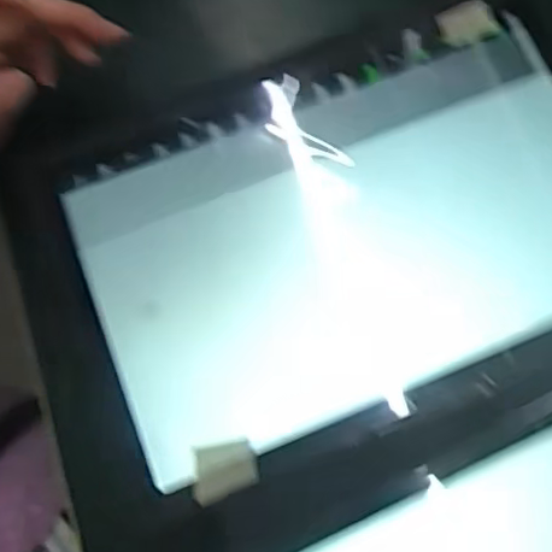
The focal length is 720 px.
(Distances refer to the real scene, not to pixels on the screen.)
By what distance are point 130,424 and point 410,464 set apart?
0.393ft

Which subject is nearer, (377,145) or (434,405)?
(434,405)

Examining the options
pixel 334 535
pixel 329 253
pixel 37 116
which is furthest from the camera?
pixel 37 116

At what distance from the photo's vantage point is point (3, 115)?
36.6 centimetres

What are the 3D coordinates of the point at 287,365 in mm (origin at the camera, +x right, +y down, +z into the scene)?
(6, 38, 312)

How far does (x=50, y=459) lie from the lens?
19.40 inches

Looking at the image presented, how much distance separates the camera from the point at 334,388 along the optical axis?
304mm

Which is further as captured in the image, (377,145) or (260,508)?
(377,145)

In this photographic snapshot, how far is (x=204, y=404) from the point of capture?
1.029ft

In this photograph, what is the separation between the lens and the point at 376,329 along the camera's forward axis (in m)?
0.31

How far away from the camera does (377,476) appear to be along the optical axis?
0.30m

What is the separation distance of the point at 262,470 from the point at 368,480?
4.4cm

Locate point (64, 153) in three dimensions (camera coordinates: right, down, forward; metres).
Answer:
(-0.097, -0.058, 0.358)

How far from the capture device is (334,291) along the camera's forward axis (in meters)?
0.32

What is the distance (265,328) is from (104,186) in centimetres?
10.2

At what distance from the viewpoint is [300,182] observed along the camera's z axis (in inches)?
13.18

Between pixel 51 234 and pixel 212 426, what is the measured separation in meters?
0.12

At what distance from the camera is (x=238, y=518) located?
299mm

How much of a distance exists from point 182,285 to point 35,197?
0.286ft

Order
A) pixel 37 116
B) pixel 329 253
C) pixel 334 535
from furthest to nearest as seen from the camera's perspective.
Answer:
pixel 37 116 → pixel 329 253 → pixel 334 535

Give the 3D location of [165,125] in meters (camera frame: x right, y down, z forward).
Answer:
(-0.050, -0.071, 0.350)

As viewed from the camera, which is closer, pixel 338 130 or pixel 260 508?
pixel 260 508

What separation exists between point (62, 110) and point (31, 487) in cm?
23.7
